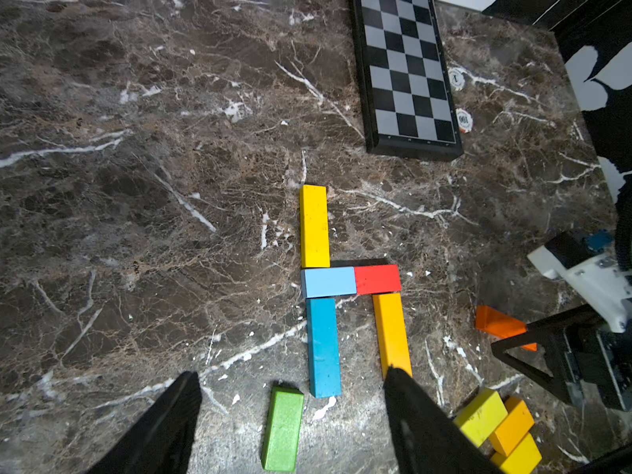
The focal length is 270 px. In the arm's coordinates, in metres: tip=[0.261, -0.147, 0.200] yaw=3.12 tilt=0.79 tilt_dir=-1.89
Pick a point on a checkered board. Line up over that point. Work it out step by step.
Checkered board: at (404, 74)
Where the gripper would land: (235, 336)
Gap right in the picture ≈ 0.218 m
Gap up in the picture ≈ 0.324 m
Picture right, in the arm's axes = (cos(yaw), sin(yaw)) = (cos(3.12), sin(3.12)) = (-1.000, 0.022)
Picture up, in the arm's axes = (-sin(yaw), cos(yaw)) = (-0.022, -1.000)
Move = gap right * picture right + gap up * picture up = 0.218 * (-1.000, 0.022) + 0.324 * (-0.022, -1.000) = (-0.225, -0.319) m
New position = tip + move = (0.261, -0.147) + (-0.225, -0.319) = (0.036, -0.466) m
Length of the move = sqrt((-0.225)^2 + (-0.319)^2) = 0.390 m
Lined up before moving (within 0.02 m)? 0.390 >= 0.02, so no
